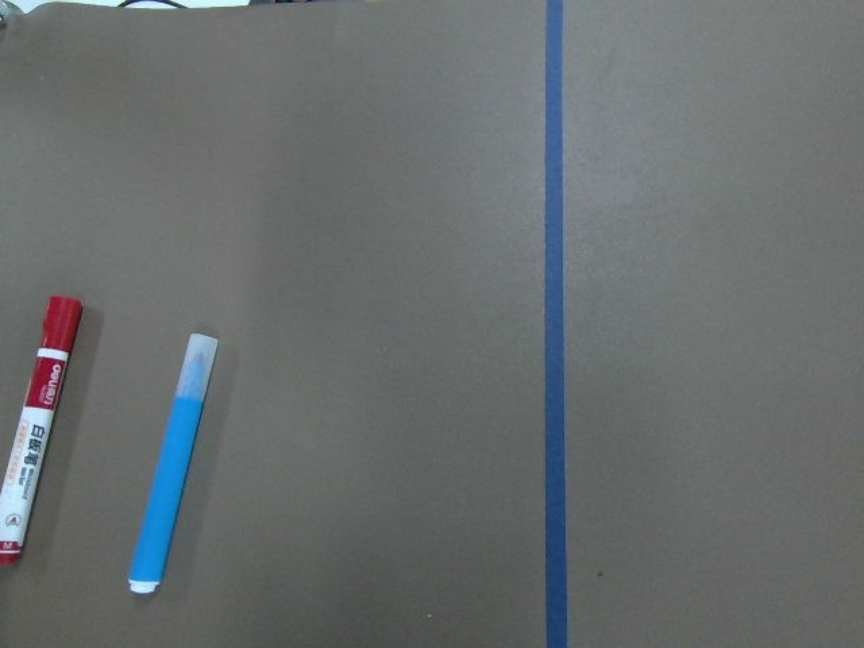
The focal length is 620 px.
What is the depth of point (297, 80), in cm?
39.5
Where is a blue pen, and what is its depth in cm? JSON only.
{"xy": [166, 492], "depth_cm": 32.1}
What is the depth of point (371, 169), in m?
0.373
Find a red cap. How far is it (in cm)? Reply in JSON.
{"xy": [64, 309], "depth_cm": 35.4}
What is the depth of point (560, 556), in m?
0.305
